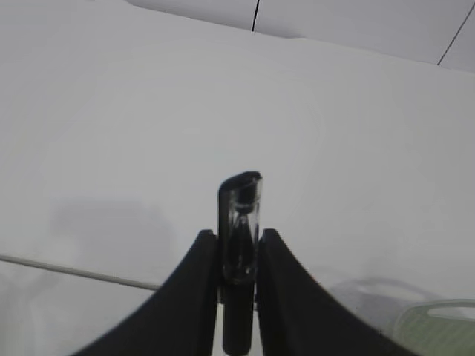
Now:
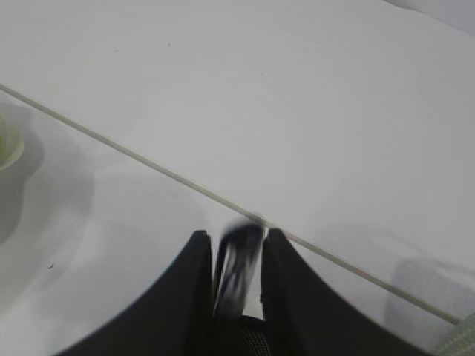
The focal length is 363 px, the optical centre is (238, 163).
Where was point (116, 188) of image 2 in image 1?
[57, 312]
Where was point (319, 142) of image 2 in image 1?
hidden
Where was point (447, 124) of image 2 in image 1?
[345, 146]
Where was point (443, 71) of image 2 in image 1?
[334, 93]
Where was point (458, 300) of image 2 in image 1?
[380, 314]
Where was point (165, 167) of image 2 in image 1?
[100, 274]
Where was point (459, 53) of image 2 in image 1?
[345, 70]
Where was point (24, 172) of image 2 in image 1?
out of view
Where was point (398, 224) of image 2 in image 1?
[320, 258]
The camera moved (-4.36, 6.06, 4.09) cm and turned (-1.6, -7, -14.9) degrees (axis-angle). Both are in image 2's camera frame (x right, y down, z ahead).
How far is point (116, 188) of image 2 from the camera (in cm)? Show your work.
Match in image 1: (57, 312)
Lens distortion: small
Without the rotation = (57, 312) rotated by (1.6, 7, 14.9) degrees = (82, 250)
Shift in y = 250 - 188 = 62 px
Pixels from centre = 250 - 163 = 87 px
Depth = (focal length * move down - pixels from centre * move ahead) / shift = (363 * 6.06 - 87 * 4.09) / 62 = (2199.78 - 355.83) / 62 = 1843.95 / 62 = 29.7 cm
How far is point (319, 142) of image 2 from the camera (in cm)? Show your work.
Match in image 1: hidden, so can't triangulate
Depth ~ 39.6 cm
